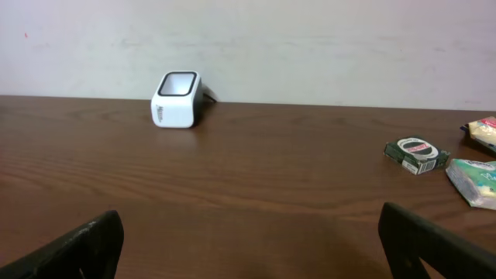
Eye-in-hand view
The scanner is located 17.1in from the end effector's fingertips.
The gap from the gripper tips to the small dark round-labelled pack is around 15.3in.
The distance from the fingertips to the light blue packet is 14.6in.
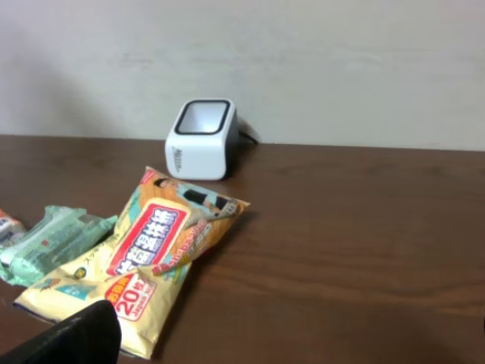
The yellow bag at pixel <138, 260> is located 10.0in from the end effector's fingertips.
